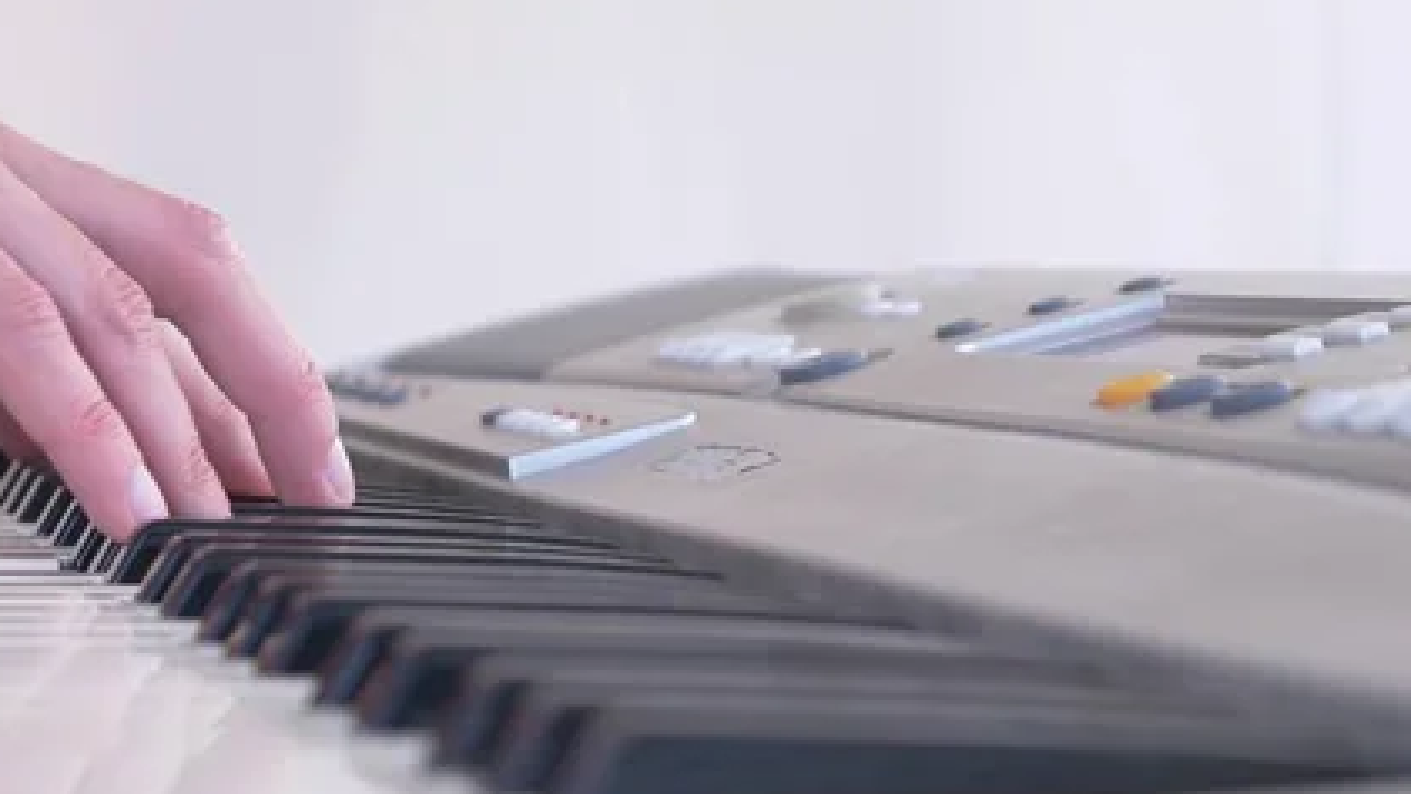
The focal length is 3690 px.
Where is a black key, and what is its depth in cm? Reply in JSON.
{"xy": [749, 675], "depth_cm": 35.8}
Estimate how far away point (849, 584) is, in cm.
42.0
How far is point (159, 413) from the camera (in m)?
0.516
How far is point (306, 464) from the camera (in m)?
0.525
